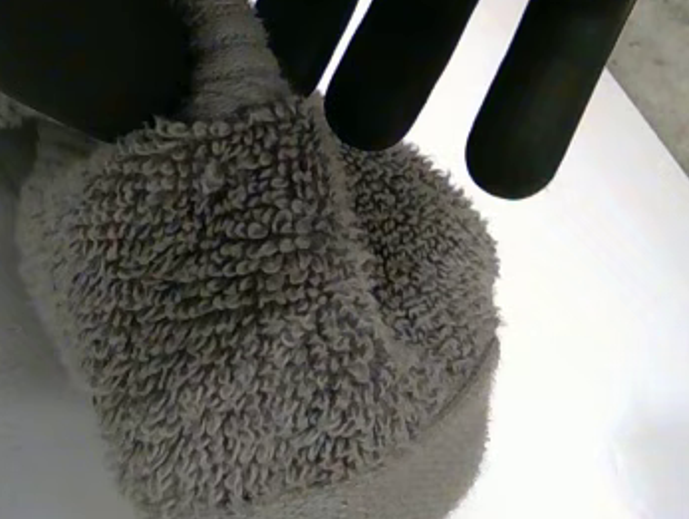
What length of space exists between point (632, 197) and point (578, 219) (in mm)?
98

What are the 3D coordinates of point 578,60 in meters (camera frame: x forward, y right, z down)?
(0.129, 0.038, -0.033)

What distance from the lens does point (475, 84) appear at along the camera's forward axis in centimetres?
43.2

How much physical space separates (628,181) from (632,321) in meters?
0.15

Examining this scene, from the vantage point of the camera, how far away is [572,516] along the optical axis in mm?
264

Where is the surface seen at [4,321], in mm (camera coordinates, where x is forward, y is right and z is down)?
(153, -68, 12)

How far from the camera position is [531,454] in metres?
0.27

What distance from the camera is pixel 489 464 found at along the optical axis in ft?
0.81

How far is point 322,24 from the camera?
0.14 m

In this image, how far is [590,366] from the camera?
32.6cm

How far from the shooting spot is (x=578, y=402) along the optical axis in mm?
305

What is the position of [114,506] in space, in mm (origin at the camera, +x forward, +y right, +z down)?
(153, -44, 47)

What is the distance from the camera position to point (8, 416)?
0.14 m

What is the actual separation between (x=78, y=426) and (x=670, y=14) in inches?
22.38

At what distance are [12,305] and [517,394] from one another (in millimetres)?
178

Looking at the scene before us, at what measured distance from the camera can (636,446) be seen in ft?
1.04
